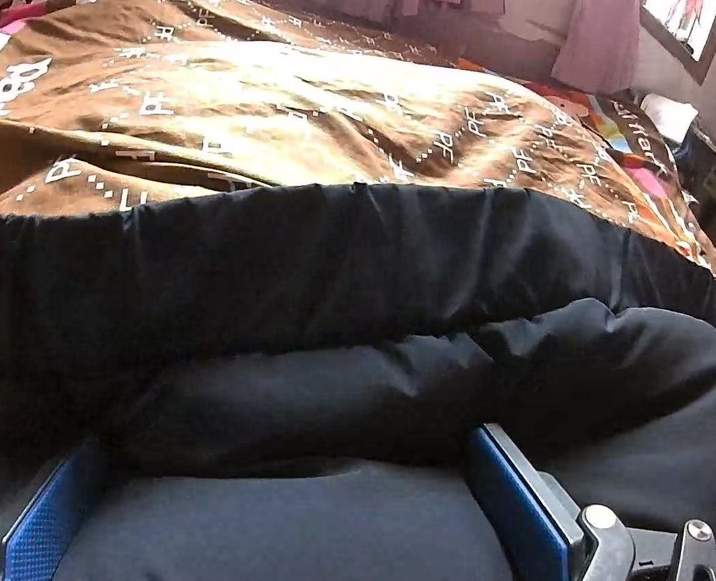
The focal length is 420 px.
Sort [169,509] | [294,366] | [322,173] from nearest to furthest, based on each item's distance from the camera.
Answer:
[169,509] → [294,366] → [322,173]

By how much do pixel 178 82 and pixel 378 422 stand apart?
33.1 cm

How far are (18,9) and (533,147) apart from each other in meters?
0.829

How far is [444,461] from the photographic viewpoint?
11.4cm

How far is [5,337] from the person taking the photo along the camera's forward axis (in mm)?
81

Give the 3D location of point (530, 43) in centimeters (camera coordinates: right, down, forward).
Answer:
(55.4, -73.8, 104.5)

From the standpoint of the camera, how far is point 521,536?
8.1cm

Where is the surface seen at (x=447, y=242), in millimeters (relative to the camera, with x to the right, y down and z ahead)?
(27, -14, 123)

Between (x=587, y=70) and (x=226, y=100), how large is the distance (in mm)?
1252

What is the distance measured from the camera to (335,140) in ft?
1.086

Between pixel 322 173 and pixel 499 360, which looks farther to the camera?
pixel 322 173

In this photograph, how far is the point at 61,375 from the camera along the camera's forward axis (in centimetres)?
8.9

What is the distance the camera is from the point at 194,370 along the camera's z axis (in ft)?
0.326

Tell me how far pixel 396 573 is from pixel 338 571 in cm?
1.2

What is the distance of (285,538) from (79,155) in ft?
0.841

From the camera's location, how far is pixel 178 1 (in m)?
0.518

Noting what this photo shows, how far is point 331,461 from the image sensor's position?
100 mm

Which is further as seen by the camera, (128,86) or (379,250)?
(128,86)

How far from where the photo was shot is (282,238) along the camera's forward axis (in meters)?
0.104

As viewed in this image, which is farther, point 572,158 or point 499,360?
point 572,158

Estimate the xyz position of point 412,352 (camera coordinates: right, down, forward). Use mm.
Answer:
(15, 16, 111)

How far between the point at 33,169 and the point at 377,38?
791mm

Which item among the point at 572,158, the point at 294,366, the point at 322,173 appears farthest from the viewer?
the point at 572,158
